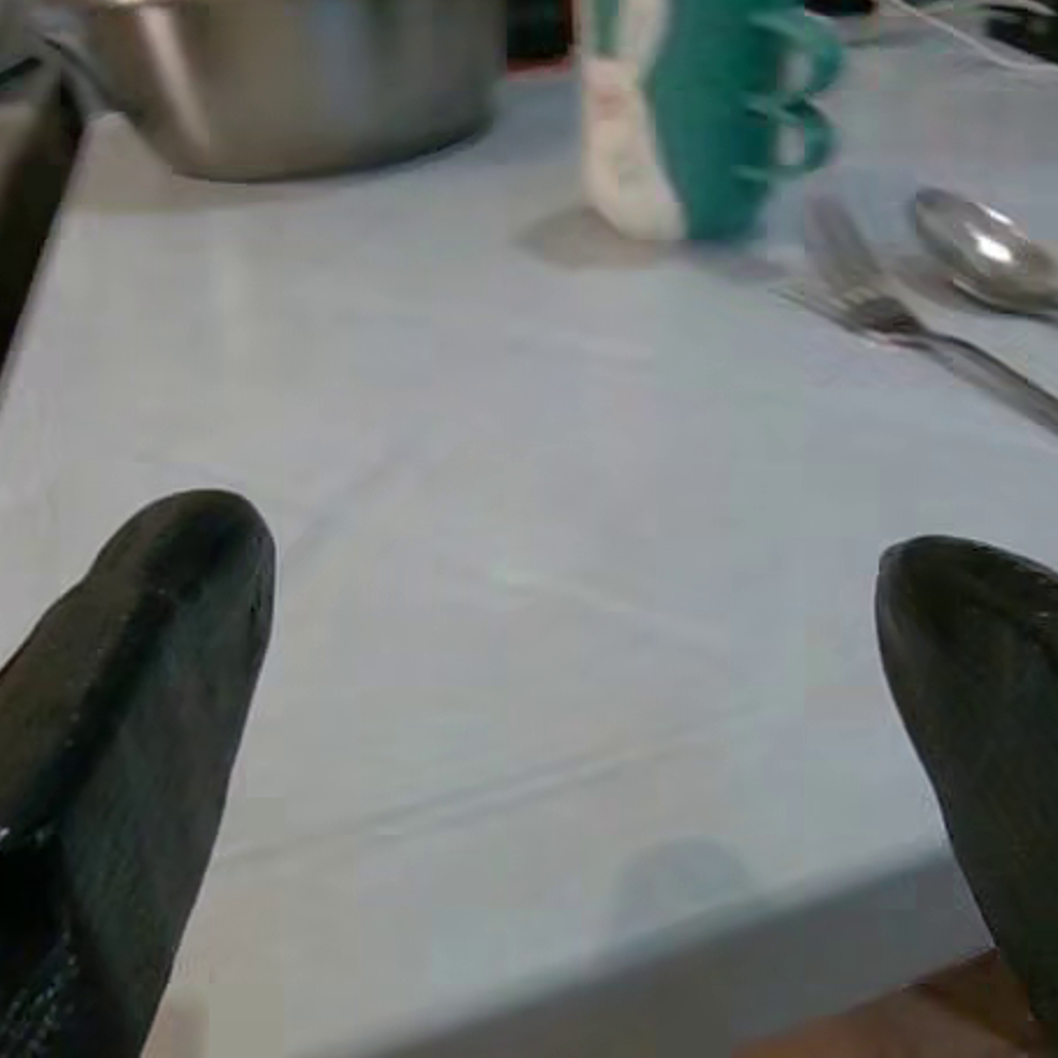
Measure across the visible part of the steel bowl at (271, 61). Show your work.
True size ≈ 21.9 cm
Edge pixels: (96, 61), (503, 61)
Apparent size = 503 − 96 = 407 px
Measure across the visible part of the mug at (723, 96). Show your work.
True size ≈ 8.7 cm
Edge pixels: (582, 96), (815, 96)
Apparent size = 815 − 582 = 233 px
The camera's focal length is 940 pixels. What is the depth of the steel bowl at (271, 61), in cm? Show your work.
Depth = focal length × true size ÷ apparent size = 940 × 21.9 ÷ 407 = 50.6 cm
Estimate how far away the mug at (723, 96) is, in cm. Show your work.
Depth = focal length × true size ÷ apparent size = 940 × 8.7 ÷ 233 = 35.1 cm
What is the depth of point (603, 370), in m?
0.30
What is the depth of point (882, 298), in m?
0.31
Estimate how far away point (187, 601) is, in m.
0.08
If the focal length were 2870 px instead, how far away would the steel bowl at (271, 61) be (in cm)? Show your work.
Depth = focal length × true size ÷ apparent size = 2870 × 21.9 ÷ 407 = 154.4 cm
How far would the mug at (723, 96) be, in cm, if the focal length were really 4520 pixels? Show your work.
Depth = focal length × true size ÷ apparent size = 4520 × 8.7 ÷ 233 = 168.8 cm
